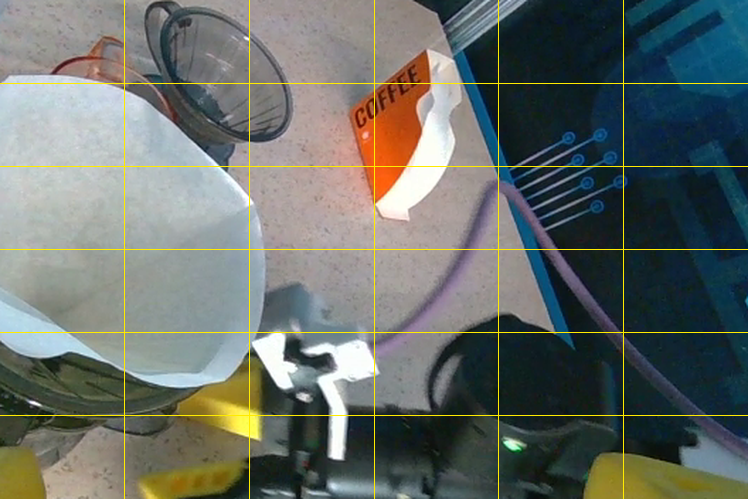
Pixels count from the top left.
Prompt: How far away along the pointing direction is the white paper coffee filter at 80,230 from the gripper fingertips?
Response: I'd say 12.1 cm.

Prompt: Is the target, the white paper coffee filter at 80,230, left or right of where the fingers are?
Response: Pretty sure it's left.

